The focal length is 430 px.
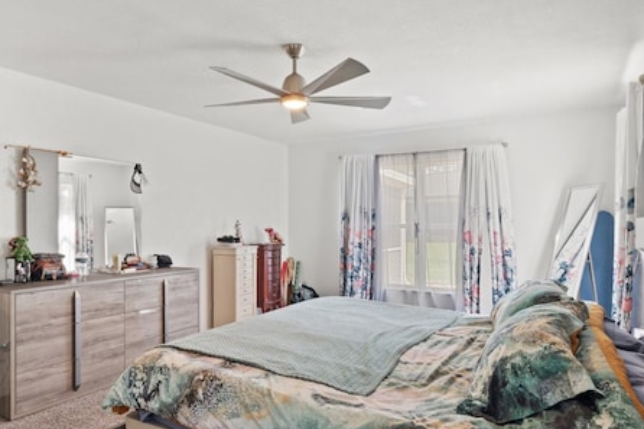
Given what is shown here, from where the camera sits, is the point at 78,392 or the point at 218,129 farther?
the point at 218,129

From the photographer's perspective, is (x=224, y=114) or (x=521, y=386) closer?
(x=521, y=386)

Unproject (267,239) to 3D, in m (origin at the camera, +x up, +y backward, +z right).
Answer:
(-0.35, -6.19, -0.79)

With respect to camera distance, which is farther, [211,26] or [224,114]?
[224,114]

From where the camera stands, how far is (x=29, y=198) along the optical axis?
135 inches

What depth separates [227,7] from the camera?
2.40 metres

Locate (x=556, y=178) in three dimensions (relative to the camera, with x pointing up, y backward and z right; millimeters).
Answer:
(401, -5005, 2572)

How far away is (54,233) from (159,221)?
1.16 meters

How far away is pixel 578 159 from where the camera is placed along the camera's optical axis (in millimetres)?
4907

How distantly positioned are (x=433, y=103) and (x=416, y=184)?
4.58 ft

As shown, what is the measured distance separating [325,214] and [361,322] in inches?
137

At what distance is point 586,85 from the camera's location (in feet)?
13.3

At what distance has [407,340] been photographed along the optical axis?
2.54 m

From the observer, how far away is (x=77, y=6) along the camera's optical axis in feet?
7.64

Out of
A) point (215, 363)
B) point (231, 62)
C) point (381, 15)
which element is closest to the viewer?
point (215, 363)

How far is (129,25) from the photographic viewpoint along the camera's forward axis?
2575 mm

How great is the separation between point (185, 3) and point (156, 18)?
0.27m

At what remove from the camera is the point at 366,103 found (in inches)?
127

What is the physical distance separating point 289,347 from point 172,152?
3195mm

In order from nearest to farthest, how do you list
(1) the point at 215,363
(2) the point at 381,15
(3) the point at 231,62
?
(1) the point at 215,363
(2) the point at 381,15
(3) the point at 231,62

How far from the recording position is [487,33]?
2.86m

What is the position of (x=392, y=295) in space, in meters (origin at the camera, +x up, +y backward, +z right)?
(-1.07, -5.83, 0.91)

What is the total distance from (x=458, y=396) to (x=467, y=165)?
3986 millimetres
